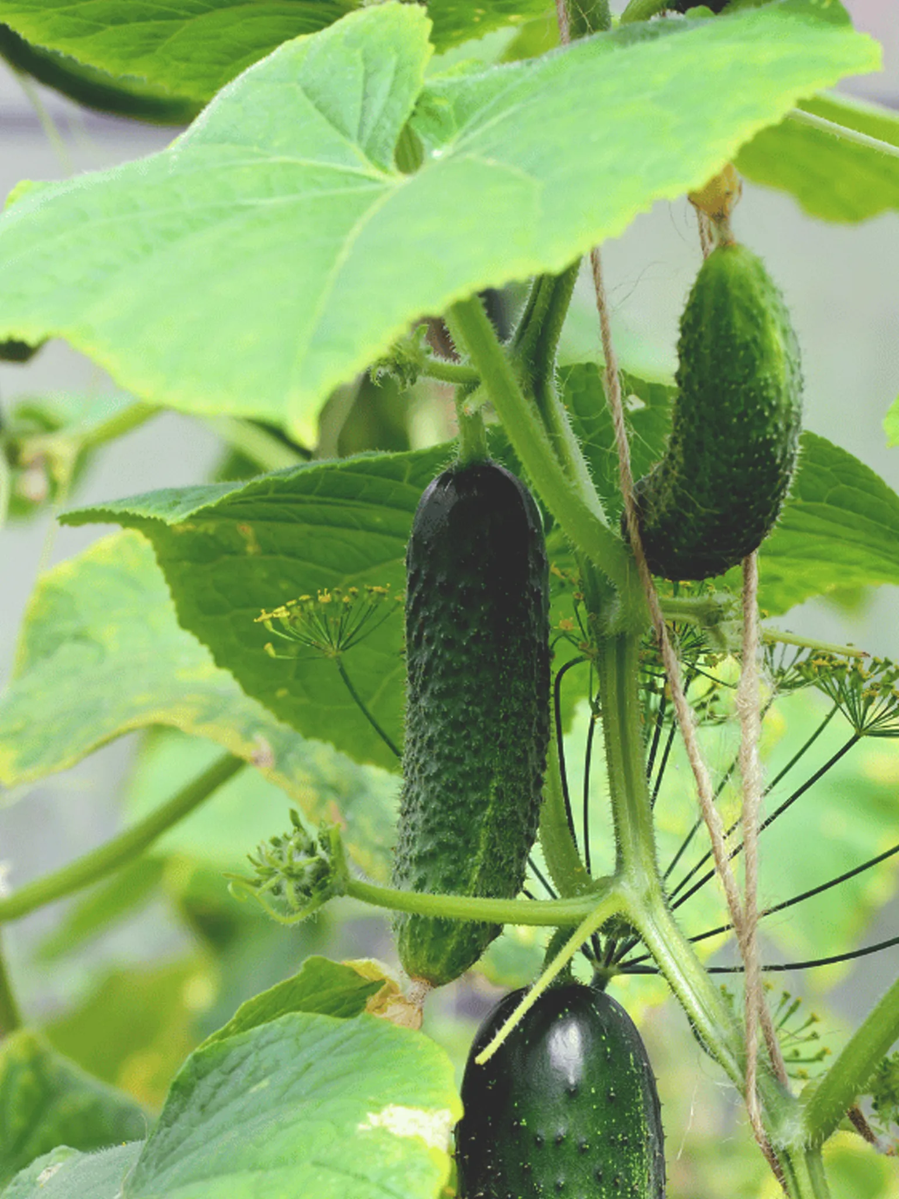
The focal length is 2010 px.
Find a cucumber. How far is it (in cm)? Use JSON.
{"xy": [472, 705], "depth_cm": 45.4}
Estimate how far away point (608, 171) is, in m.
0.348
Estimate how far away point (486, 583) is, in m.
0.455
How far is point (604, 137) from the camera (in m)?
0.358
